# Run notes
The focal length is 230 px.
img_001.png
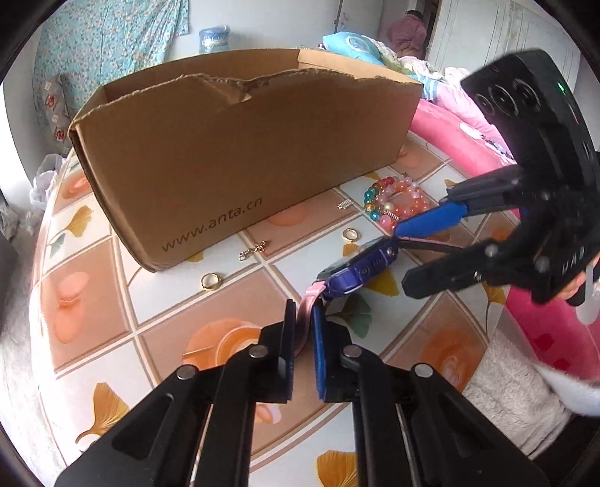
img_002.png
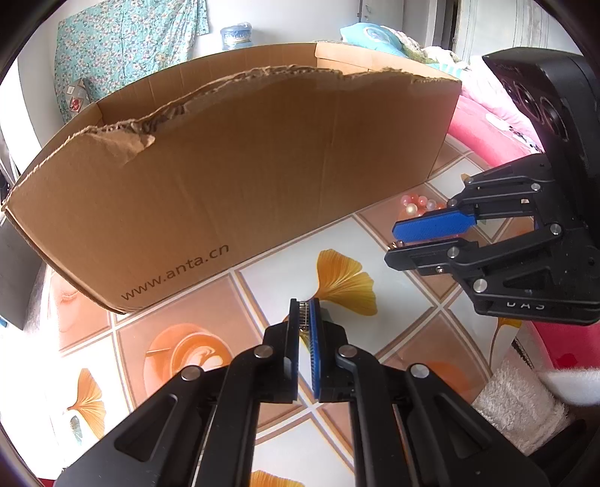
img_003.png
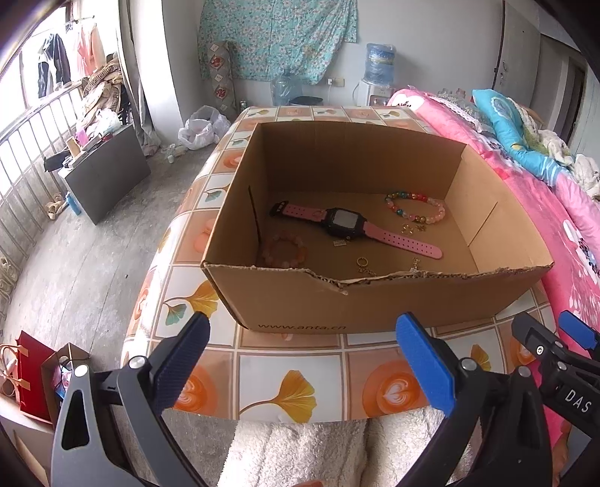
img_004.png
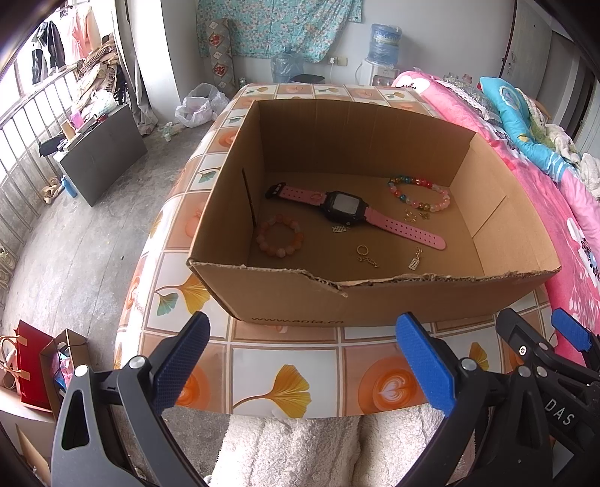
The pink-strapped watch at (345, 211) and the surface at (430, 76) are eighty-seven centimetres apart.
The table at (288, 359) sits nineteen centimetres from the camera.
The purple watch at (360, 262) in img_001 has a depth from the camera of twelve centimetres.
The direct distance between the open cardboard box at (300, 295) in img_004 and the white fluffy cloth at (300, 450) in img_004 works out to sixteen centimetres.
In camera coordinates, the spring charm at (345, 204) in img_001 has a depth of twenty centimetres.
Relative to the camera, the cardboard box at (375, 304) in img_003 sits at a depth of fifteen centimetres.
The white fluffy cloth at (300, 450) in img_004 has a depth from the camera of sixteen centimetres.
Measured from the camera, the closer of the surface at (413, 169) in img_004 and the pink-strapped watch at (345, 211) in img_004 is the pink-strapped watch at (345, 211) in img_004.
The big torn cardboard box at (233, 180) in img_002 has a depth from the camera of ten centimetres.
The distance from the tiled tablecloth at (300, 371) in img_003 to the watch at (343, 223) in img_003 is seventeen centimetres.
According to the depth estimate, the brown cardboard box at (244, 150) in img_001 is twelve centimetres from the camera.
